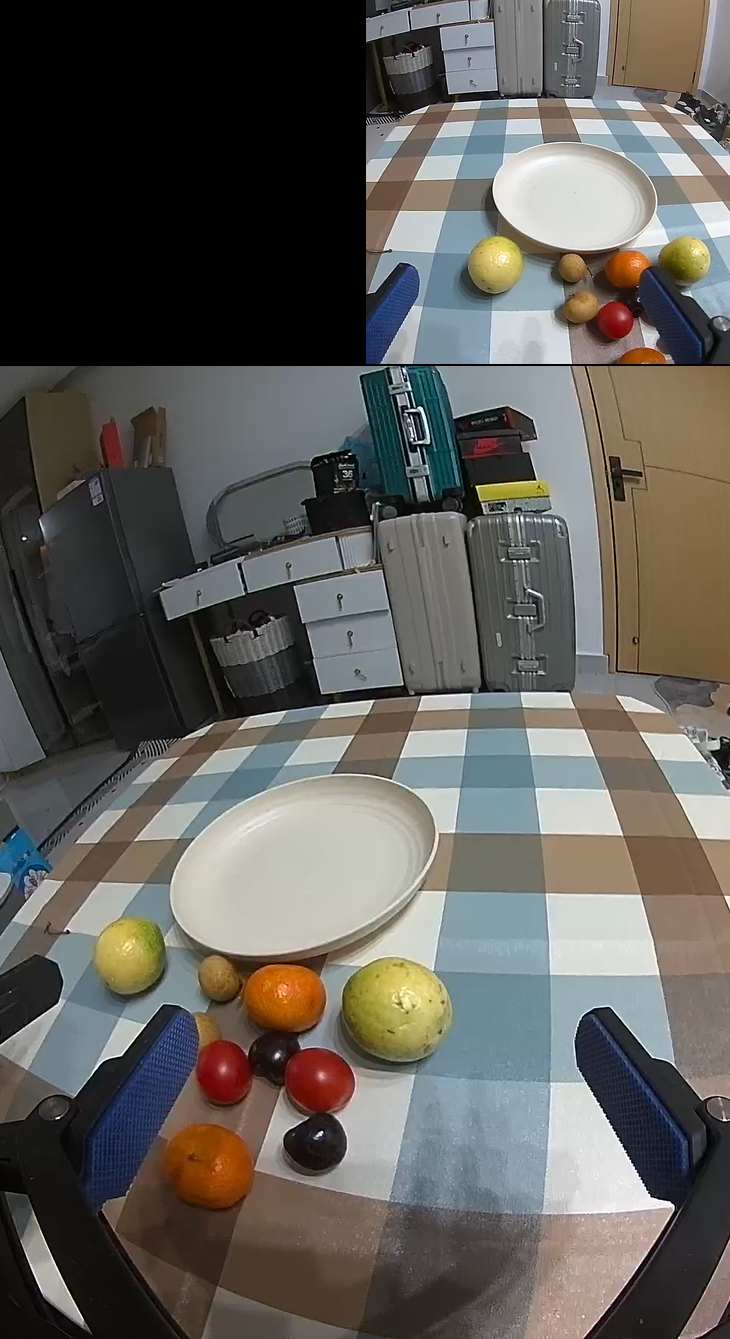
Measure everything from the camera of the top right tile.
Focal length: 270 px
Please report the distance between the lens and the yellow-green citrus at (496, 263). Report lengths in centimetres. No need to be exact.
21 centimetres
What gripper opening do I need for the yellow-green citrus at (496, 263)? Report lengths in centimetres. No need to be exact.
5 centimetres
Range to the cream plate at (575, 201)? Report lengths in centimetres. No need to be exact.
32 centimetres
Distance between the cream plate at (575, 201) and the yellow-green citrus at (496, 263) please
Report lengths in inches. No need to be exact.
6 inches
